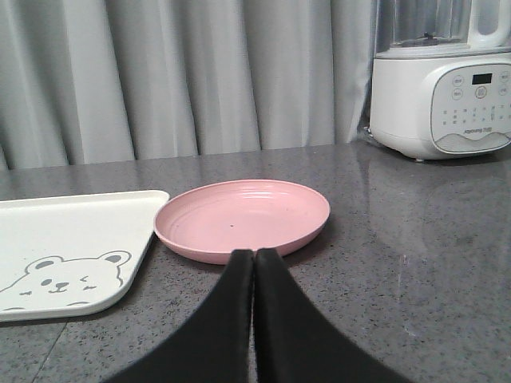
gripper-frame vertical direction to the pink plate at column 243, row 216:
down
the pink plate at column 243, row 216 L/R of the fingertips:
left
